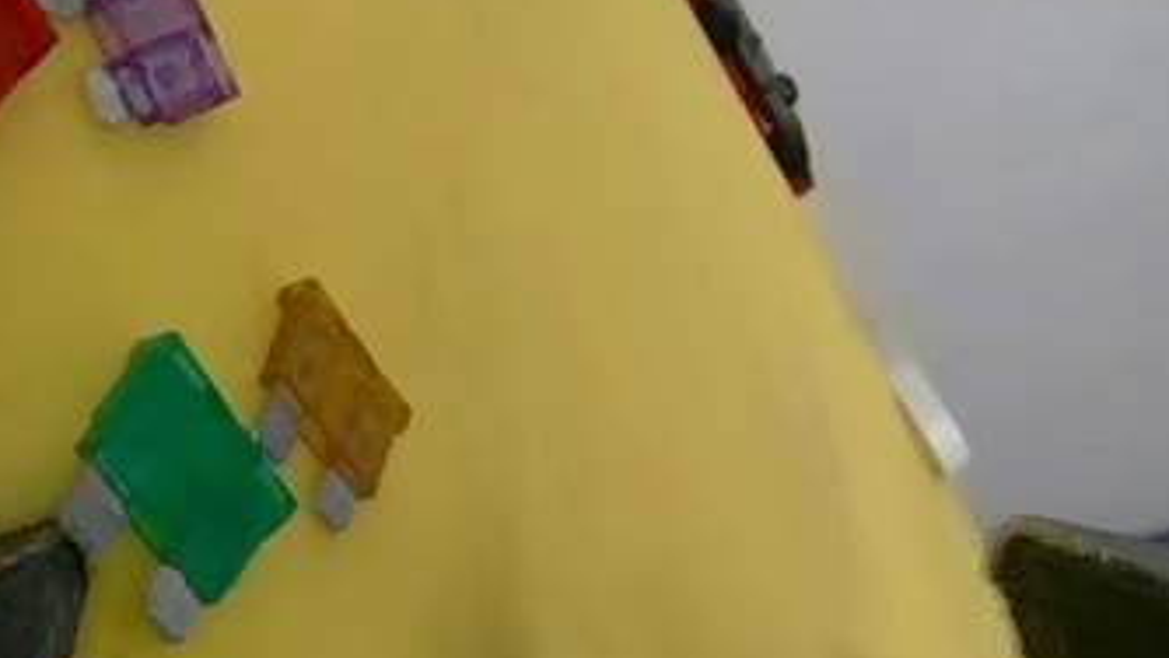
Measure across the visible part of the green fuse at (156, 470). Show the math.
Real size ~ 1.8 cm
Opposite edges: (98, 408), (243, 564)
Size in pixels = sqrt((243 - 98)**2 + (564 - 408)**2) = 213 px
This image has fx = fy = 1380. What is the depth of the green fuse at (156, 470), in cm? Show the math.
Distance = focal length * real size / size in pixels = 1380 * 1.8 / 213 = 11.7 cm
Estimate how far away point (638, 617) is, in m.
0.202
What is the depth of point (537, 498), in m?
0.182
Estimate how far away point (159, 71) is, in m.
0.127
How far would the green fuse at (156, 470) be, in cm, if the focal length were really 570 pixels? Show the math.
Distance = focal length * real size / size in pixels = 570 * 1.8 / 213 = 4.8 cm
